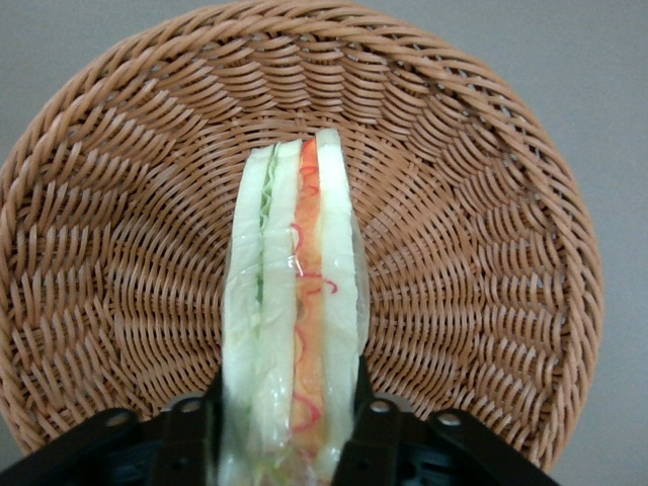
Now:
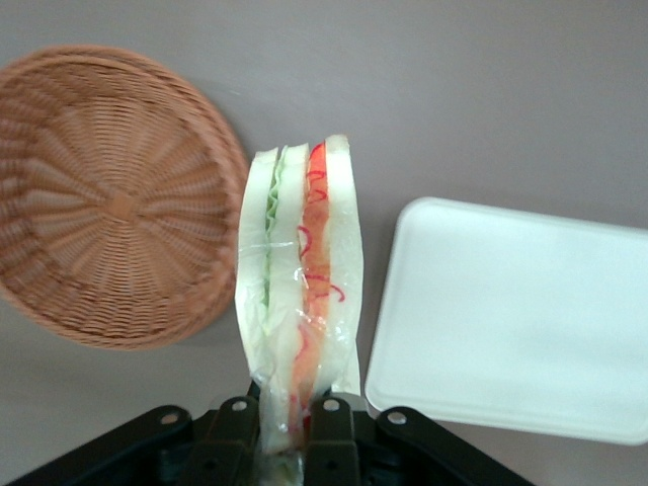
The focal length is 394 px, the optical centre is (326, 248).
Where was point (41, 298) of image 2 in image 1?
[73, 422]
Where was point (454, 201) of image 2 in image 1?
out of view
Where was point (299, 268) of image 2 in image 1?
moved
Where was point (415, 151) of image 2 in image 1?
out of view
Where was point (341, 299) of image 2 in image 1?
moved
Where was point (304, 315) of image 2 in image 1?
moved
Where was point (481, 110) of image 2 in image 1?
out of view
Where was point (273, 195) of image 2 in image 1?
moved
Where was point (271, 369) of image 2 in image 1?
moved
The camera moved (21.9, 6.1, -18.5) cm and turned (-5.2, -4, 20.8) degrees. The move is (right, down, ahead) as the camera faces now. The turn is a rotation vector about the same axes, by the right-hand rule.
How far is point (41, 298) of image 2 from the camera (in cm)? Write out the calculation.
Same point in image 1: (73, 422)
Lens distortion: small
Without the rotation = (73, 422) rotated by (5.2, 4, -20.8) degrees = (184, 443)
Shift in y = 443 - 298 = 145 px
Pixels from centre = 443 - 248 = 195 px
Depth = (focal length * move down - pixels from centre * move ahead) / shift = (394 * 6.1 - 195 * (-18.5)) / 145 = (2403.4 - (-3607.5)) / 145 = 6010.9 / 145 = 41.5 cm
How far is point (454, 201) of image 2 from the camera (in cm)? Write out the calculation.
Same point in image 1: out of view, so can't triangulate
Depth ~ 42.8 cm
